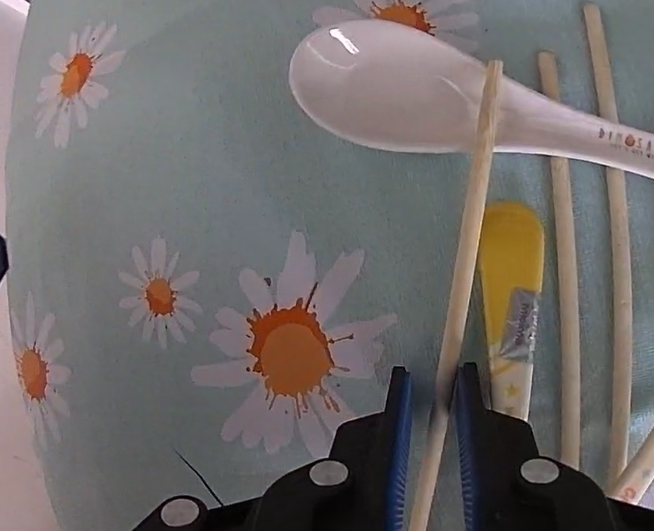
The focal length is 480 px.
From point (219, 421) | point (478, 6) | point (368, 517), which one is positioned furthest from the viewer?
point (219, 421)

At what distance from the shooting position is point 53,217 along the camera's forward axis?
18.5 centimetres

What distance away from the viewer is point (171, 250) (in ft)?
0.524

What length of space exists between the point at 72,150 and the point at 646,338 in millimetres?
223

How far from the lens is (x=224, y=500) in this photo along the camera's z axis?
149 millimetres

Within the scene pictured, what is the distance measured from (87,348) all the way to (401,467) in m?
0.140

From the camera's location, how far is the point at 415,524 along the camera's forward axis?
0.124 meters

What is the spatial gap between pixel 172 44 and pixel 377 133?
10.0cm

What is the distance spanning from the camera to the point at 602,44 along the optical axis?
0.113 metres

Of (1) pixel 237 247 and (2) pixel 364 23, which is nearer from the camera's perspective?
(2) pixel 364 23

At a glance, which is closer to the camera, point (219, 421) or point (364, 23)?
point (364, 23)

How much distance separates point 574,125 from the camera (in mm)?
105

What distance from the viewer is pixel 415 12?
0.444 ft

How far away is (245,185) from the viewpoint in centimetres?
15.1

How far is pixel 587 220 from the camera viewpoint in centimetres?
11.5

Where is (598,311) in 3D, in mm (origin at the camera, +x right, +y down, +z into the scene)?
(71, 13, 112)

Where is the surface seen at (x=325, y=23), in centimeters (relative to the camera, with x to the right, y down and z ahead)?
(-0.4, -8.0, 14.6)

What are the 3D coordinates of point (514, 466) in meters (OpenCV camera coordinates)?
(0.033, 0.038, 0.078)

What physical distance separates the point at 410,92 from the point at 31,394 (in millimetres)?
204

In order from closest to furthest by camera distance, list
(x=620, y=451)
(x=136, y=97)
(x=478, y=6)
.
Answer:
(x=620, y=451) → (x=478, y=6) → (x=136, y=97)

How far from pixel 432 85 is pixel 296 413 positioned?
10.3 centimetres

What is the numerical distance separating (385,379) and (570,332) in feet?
0.174

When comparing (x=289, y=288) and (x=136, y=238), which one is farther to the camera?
(x=136, y=238)
